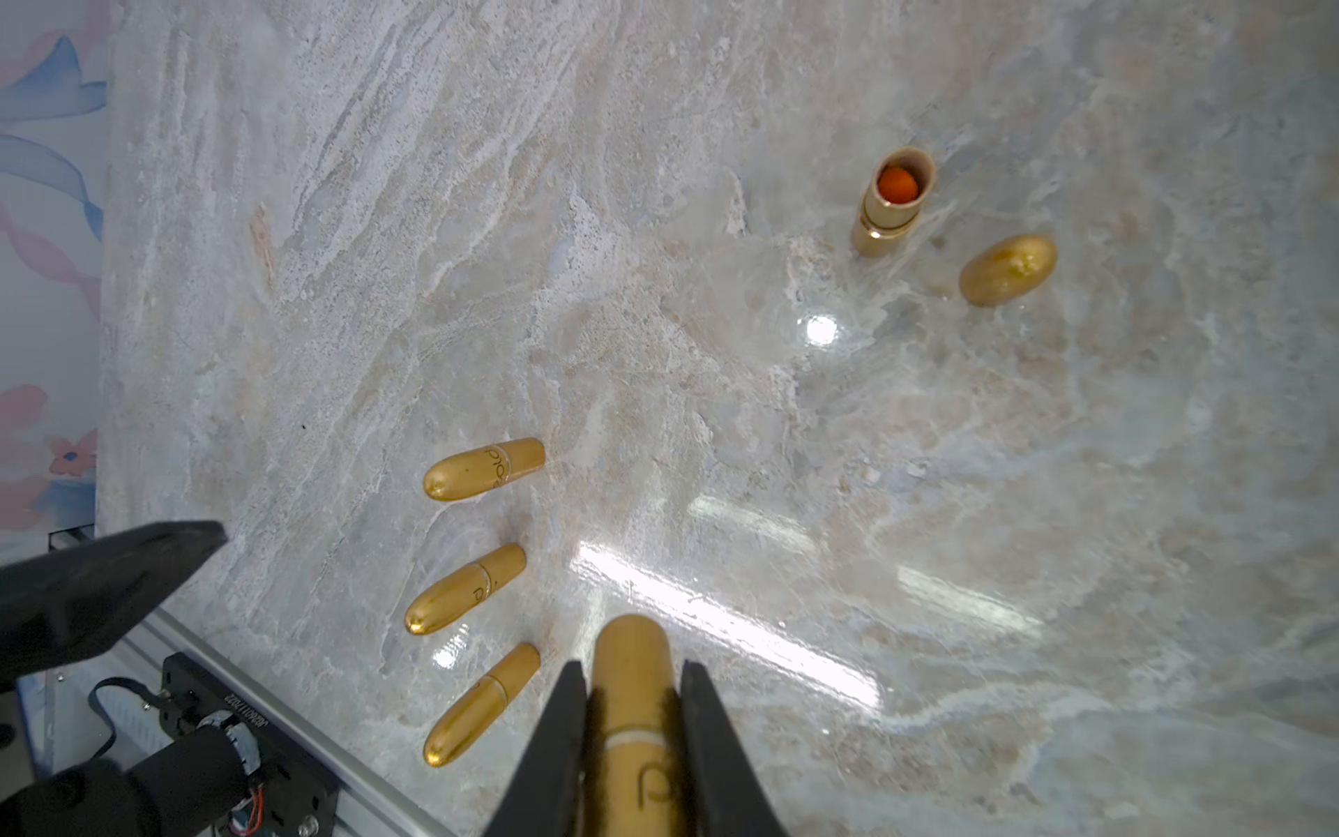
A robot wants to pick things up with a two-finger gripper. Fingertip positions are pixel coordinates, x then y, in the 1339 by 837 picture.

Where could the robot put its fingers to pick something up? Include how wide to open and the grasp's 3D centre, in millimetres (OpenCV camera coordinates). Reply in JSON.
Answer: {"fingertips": [[458, 670], [507, 740]], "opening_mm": 39, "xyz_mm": [-78, 132, 232]}

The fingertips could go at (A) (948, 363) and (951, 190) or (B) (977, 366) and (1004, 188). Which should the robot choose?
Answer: B

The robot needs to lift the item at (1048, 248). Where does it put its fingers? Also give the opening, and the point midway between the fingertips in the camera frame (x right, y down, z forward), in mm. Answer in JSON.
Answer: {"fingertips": [[932, 278], [1057, 282]], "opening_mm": 39, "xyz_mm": [129, -48, 171]}

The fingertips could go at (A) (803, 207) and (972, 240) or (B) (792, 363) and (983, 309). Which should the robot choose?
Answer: A

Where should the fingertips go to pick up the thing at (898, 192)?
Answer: [[833, 197], [944, 234]]

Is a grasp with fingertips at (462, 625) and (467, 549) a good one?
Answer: Yes

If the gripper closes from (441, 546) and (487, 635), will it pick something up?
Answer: Yes

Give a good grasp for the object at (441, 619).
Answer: [[446, 549], [485, 628]]

